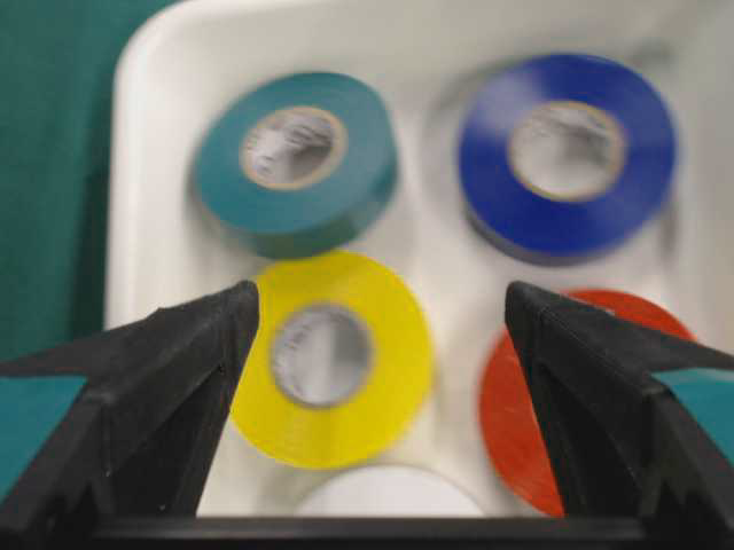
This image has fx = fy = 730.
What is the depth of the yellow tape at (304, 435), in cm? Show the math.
Physical size: about 7.1 cm
Edge pixels: (317, 467), (358, 256)
Size in the image = sqrt((358 - 317)^2 + (467 - 256)^2) = 215 px
Distance from the camera = focal length * physical size / size in the image = 730 * 7.1 / 215 = 24.1 cm
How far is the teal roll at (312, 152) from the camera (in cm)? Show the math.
Physical size: about 6.8 cm
Edge pixels: (235, 230), (374, 92)
Size in the image = sqrt((374 - 235)^2 + (230 - 92)^2) = 196 px
Distance from the camera = focal length * physical size / size in the image = 730 * 6.8 / 196 = 25.3 cm
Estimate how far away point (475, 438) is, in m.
0.24
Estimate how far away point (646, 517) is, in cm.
9.4
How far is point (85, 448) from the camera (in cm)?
9.3
